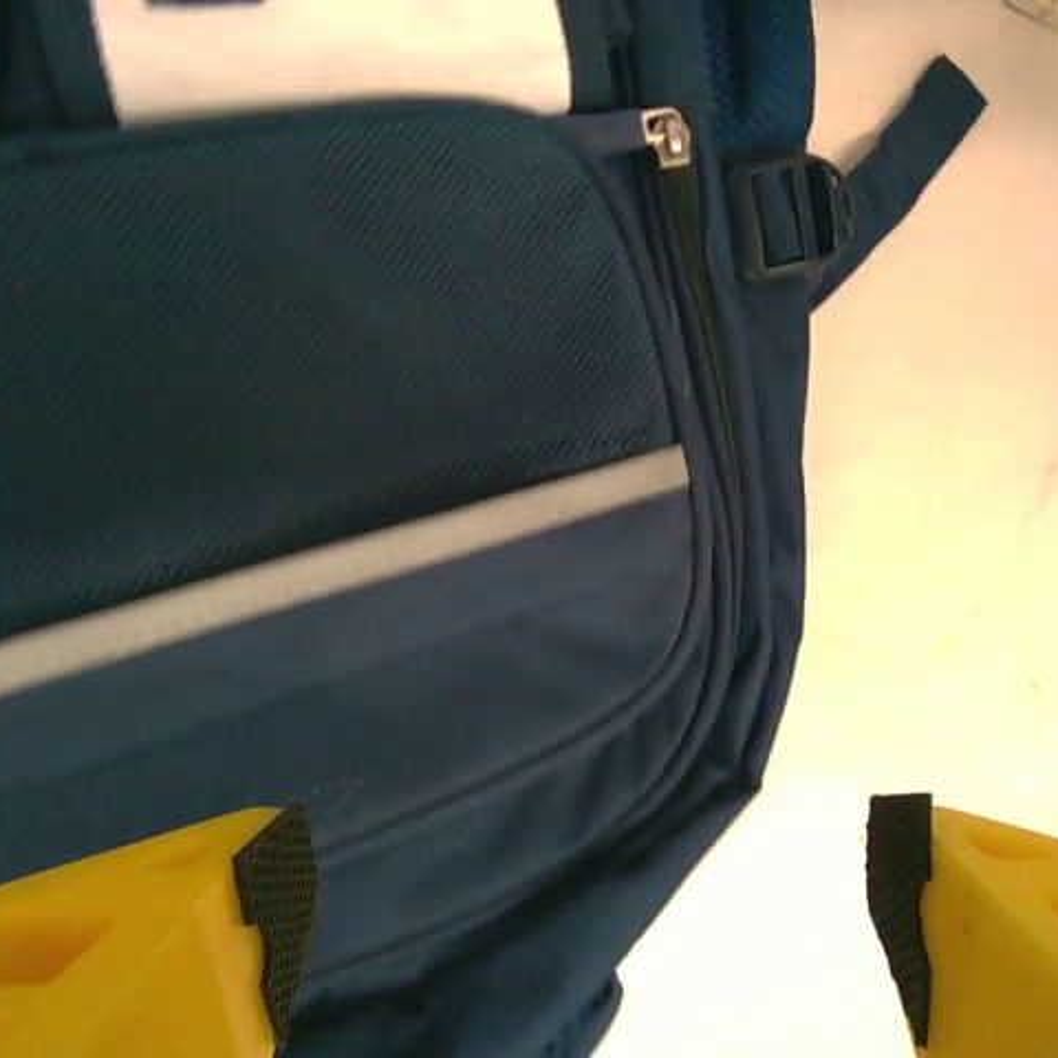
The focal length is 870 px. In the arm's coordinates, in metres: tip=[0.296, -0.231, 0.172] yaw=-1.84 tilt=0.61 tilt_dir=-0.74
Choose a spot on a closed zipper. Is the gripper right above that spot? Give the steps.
Closed zipper: pixel (671, 142)
Going straight down, the gripper lands at: (452, 726)
Error right in the picture ≈ 0.057 m
Error up in the picture ≈ 0.145 m
Picture right, in the arm's axes = (cos(yaw), sin(yaw)) = (cos(-1.84), sin(-1.84)) = (-0.266, -0.964)
Picture up, in the arm's axes = (-sin(yaw), cos(yaw)) = (0.964, -0.266)
Move = error right · picture right + error up · picture up = 0.057 · (-0.266, -0.964) + 0.145 · (0.964, -0.266) = (0.125, -0.094) m
Goal = tip + move = (0.296, -0.231) + (0.125, -0.094) = (0.421, -0.325) m
Distance to move = √(0.125² + (-0.094)²) = 0.156 m
Lined up (within 0.02 m)? 0.156 ≥ 0.02, so no
